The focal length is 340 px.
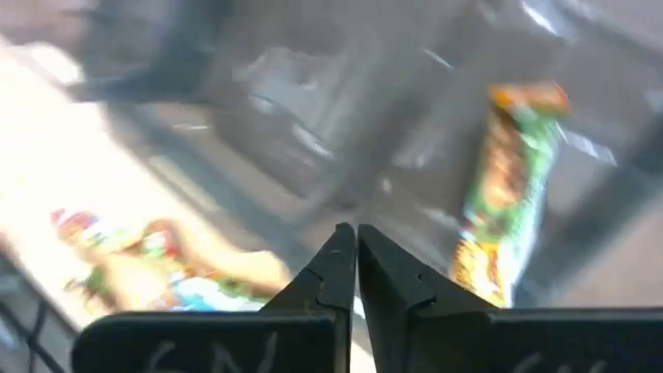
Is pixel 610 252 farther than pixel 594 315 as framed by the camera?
Yes

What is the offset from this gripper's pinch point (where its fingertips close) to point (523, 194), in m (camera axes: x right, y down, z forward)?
(0.087, -0.014, 0.059)

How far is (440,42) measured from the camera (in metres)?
0.198

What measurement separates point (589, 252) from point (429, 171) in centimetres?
9.7

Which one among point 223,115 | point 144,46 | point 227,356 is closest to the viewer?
point 227,356

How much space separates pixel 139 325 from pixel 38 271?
1.478 feet

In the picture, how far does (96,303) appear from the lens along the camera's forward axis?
30.8cm

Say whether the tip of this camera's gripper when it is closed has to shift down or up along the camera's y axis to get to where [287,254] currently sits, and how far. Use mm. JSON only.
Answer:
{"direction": "down", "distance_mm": 33}

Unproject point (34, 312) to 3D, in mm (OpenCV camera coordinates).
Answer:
(-323, 140, 367)

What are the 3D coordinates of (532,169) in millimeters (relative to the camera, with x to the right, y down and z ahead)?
(101, -7, 166)

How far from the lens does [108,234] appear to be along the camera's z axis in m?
0.320

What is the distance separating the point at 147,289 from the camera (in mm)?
307

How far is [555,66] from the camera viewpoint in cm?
18.1

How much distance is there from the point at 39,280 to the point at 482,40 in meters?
0.475

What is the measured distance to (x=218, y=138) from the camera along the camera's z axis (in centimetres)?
26.1

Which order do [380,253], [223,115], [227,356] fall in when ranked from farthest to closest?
[223,115] > [380,253] > [227,356]

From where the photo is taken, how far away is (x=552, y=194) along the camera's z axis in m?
0.187

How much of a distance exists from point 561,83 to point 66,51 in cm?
36.0

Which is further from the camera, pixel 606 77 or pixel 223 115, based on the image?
pixel 223 115

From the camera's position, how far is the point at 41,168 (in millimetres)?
344

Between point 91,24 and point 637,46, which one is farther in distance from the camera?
point 91,24

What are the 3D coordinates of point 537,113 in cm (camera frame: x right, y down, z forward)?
(10.1, -3.4, 16.3)

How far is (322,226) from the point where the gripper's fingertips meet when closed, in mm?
131

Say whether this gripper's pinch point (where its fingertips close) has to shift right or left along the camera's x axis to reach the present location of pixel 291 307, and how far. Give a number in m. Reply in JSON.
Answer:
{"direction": "left", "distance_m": 0.017}

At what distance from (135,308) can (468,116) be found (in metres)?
0.329

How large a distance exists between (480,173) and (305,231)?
12.4 centimetres

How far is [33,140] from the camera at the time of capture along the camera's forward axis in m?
0.345
